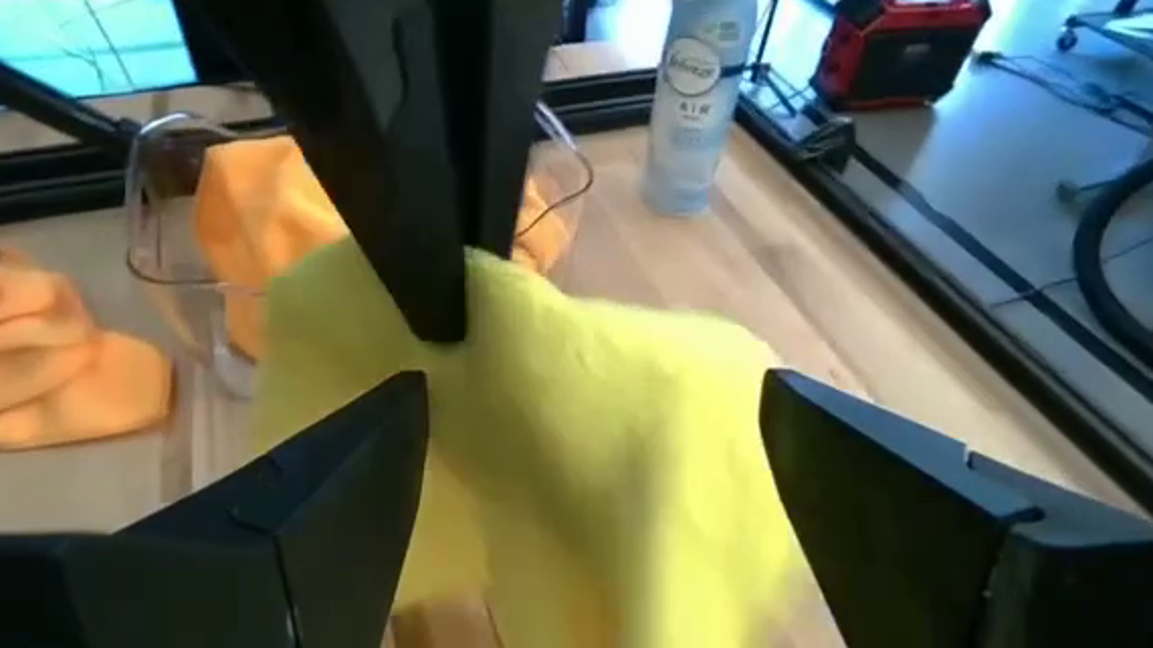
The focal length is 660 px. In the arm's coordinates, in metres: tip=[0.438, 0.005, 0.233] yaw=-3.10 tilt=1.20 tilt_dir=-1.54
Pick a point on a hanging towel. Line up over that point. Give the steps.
Hanging towel: at (550, 406)
Where the gripper would land: (604, 398)
Gap right in the image ≈ -0.009 m
Gap up in the image ≈ -0.002 m
Image right, in the arm's axes = (cos(yaw), sin(yaw)) = (cos(-3.10), sin(-3.10)) = (-0.999, -0.042)
Image up, in the arm's axes = (-sin(yaw), cos(yaw)) = (0.042, -0.999)
Move = gap right × image right + gap up × image up = -0.009 × (-0.999, -0.042) + (-0.002) × (0.042, -0.999) = (0.009, 0.002) m
Target = tip + move = (0.438, 0.005) + (0.009, 0.002) = (0.447, 0.007) m
Length of the move = √(0.009² + 0.002²) = 0.009 m
Lined up already (within 0.02 m)? 0.009 < 0.02, so yes
